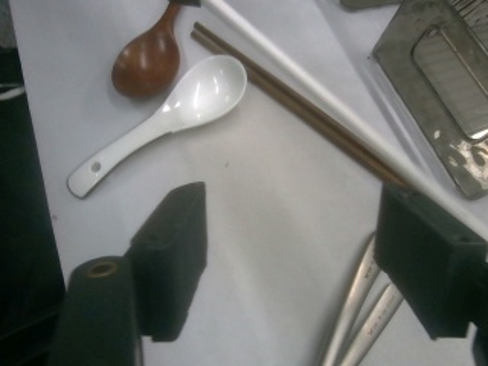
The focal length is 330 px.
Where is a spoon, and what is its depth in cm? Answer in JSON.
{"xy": [147, 64], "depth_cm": 22.0}
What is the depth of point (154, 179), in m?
0.21
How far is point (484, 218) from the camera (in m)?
0.24
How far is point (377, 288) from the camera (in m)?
0.21
